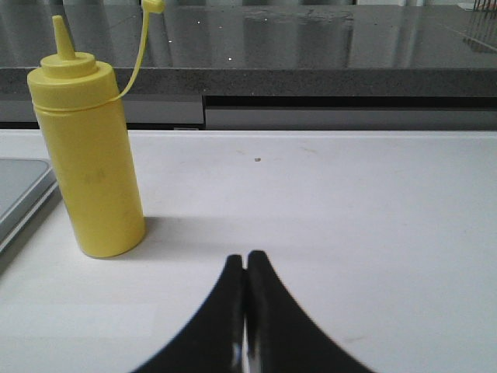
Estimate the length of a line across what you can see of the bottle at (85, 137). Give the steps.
True span ≈ 17.3 cm
Opposite edges: (84, 252), (87, 53)
Span in the image = √((87 − 84)² + (252 − 53)²) = 199 px
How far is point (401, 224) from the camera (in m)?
0.39
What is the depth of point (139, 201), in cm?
35.8
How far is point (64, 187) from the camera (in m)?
0.30
